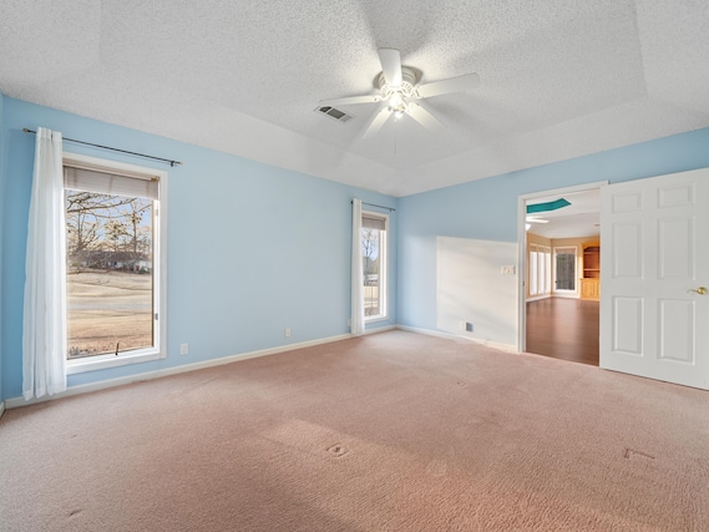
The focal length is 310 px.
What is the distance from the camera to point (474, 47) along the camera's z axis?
224 centimetres

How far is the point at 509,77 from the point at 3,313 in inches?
182

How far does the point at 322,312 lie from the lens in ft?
15.8

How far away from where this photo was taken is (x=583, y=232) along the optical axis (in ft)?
35.7

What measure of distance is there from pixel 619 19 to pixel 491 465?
292 cm

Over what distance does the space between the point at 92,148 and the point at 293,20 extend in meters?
2.33

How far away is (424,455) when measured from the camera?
6.32ft

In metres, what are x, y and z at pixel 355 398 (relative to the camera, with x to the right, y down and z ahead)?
(0.02, 1.19, 2.80)

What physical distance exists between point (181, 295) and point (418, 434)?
2855 mm

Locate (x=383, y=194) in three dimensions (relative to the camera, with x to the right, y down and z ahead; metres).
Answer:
(0.54, -1.31, 5.72)

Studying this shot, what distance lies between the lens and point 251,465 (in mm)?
1866

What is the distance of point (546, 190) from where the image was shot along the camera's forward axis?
401cm

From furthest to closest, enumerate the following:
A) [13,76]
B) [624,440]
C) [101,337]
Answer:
[101,337] > [13,76] > [624,440]

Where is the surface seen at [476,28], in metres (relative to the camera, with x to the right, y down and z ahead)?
(0.82, -1.60, 2.05)

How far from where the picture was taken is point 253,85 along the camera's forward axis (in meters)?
2.82

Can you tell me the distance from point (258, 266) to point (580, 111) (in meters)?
4.03

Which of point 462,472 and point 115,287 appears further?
point 115,287

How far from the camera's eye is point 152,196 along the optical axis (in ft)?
11.2

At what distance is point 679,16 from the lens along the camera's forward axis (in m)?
1.87

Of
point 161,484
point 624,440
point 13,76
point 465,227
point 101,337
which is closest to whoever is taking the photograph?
point 161,484

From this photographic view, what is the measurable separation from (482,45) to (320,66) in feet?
4.06

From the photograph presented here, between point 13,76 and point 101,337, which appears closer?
point 13,76

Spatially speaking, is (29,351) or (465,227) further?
(465,227)
